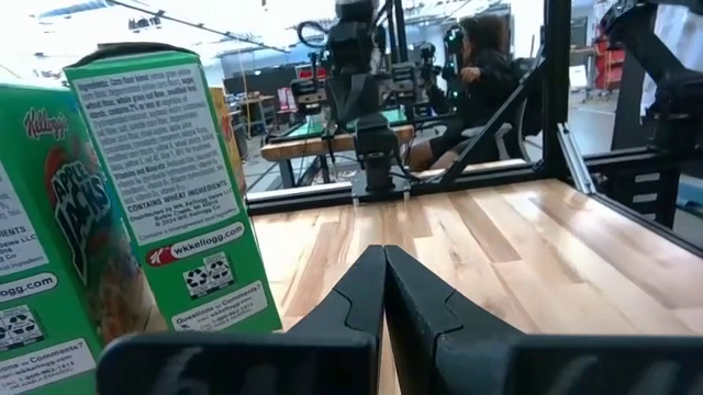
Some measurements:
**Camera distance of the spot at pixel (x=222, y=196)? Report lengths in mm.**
148 millimeters

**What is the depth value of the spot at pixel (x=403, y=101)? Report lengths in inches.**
20.6 inches

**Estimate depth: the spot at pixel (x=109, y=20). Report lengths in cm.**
474.1 centimeters

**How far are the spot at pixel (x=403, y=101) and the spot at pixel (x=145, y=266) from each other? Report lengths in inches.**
17.7 inches

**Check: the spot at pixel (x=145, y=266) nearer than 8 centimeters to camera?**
no

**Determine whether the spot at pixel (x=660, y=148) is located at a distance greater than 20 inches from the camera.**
yes

